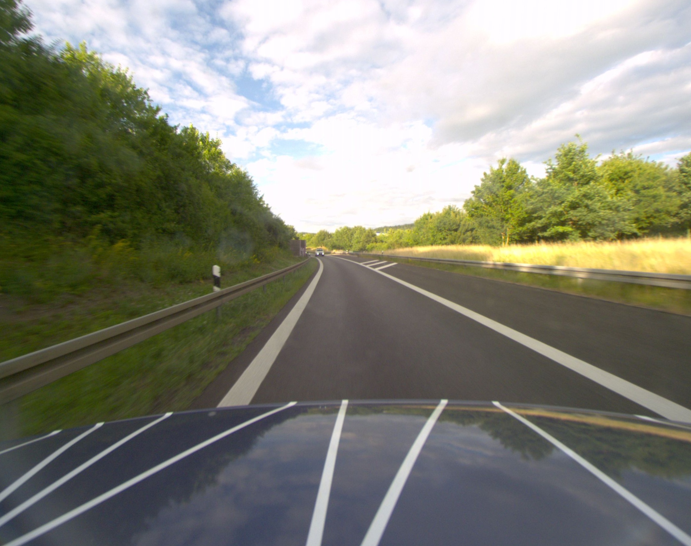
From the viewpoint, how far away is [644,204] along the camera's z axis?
23356mm

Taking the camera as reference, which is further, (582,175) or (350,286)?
(582,175)

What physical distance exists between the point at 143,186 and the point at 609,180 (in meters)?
33.8

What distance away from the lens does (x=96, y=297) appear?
6781mm

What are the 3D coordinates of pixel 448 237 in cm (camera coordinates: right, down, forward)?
(1666, -588, 4702)

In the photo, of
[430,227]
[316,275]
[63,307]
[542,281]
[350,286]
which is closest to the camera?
[63,307]

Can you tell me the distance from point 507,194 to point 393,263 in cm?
1173

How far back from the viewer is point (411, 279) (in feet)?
48.8

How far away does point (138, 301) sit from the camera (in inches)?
296

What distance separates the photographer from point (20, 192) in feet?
21.0

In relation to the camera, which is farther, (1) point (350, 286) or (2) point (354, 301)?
(1) point (350, 286)

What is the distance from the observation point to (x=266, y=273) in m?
18.8

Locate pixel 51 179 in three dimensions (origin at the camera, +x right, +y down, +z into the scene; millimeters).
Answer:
(-7109, -2259, 6953)

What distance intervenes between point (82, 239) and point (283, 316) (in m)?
6.57

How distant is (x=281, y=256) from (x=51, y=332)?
87.1 feet

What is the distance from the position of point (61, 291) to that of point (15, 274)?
0.74 metres

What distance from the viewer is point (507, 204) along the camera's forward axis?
1003 inches

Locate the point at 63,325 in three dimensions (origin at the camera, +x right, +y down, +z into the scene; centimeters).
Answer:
(-518, 95, 547)

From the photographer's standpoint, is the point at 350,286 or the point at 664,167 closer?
the point at 350,286

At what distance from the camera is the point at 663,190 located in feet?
79.3

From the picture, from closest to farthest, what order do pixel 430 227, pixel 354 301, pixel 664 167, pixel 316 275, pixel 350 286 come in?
pixel 354 301
pixel 350 286
pixel 316 275
pixel 664 167
pixel 430 227

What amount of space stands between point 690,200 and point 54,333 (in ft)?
144

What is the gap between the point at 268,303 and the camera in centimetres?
903
